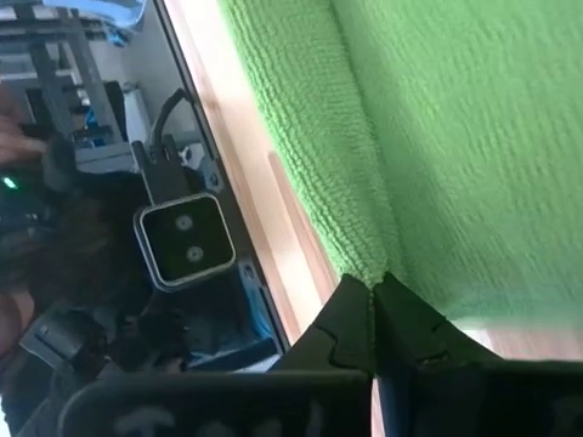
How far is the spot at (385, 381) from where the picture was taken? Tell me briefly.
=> Looks like 8 cm.
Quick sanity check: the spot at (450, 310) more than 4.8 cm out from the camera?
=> yep
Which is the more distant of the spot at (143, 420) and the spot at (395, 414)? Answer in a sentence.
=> That's the spot at (395, 414).
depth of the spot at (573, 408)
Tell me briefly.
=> Somewhere near 3 cm.
